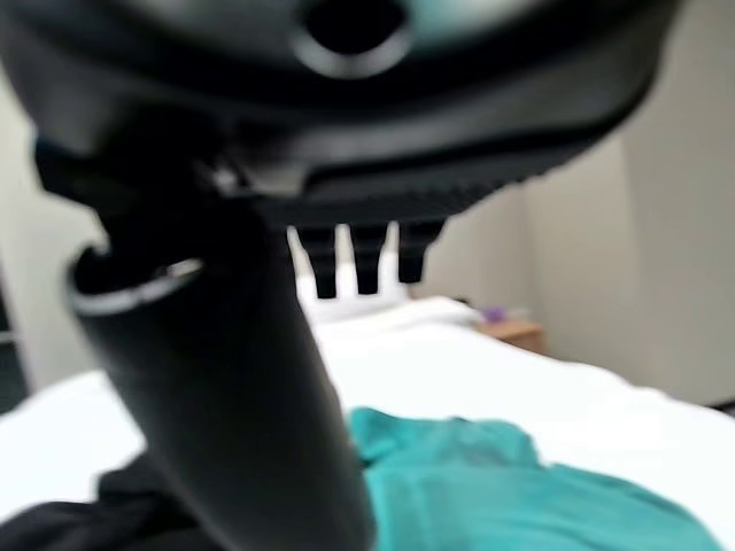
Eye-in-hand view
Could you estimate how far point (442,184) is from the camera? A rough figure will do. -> 6 cm.
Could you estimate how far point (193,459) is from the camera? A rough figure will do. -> 7 cm.
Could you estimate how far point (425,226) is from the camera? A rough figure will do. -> 10 cm.
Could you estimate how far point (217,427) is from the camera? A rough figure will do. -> 6 cm.
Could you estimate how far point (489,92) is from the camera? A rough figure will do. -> 4 cm.
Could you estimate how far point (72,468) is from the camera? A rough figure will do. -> 51 cm.
